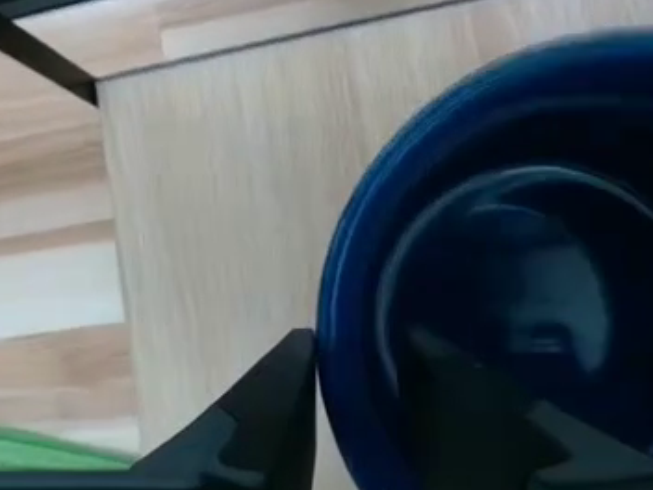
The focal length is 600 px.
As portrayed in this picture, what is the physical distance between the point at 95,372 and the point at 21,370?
0.035 m

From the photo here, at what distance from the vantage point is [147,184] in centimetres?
20.6

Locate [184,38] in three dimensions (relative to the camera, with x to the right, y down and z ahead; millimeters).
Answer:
(-62, -90, 259)

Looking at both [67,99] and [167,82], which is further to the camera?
[67,99]

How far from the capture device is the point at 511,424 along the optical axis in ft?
0.224

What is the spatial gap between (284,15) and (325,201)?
101 millimetres

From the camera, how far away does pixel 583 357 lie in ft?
0.480

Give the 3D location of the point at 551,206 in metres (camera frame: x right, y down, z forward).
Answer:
(0.054, -0.009, 0.147)

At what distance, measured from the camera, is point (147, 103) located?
0.209m

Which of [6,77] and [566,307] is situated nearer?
[566,307]

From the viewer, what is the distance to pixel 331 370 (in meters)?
0.100

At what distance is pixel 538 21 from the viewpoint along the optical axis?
19.1 centimetres

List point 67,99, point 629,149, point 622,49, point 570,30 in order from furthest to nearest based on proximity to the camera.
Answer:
point 67,99 > point 570,30 > point 629,149 > point 622,49

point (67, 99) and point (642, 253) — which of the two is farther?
point (67, 99)

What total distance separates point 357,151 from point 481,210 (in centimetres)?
5.9

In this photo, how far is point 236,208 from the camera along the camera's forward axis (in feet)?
0.657

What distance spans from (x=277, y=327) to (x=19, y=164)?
0.505ft

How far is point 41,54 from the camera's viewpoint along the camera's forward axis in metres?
0.178

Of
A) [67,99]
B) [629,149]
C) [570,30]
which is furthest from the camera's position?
[67,99]

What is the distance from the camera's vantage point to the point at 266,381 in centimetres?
8.1

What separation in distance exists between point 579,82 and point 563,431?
2.68 inches

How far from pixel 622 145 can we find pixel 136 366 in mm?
158

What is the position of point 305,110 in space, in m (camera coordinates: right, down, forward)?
(-0.007, -0.045, 0.200)
